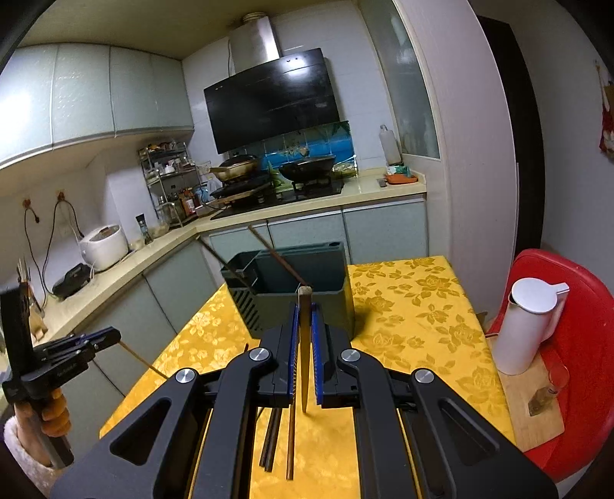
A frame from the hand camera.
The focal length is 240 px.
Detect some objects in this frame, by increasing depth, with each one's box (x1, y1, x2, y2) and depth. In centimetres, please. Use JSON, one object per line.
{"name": "dark green plastic basket", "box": [221, 242, 355, 339], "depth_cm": 38.0}
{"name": "black wok", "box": [279, 155, 335, 183], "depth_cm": 112.7}
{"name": "white plastic bottle", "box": [379, 125, 402, 165], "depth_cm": 122.8}
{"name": "black gas stove", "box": [211, 177, 343, 220], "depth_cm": 127.5}
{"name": "metal spice rack", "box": [139, 142, 205, 229], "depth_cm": 133.8}

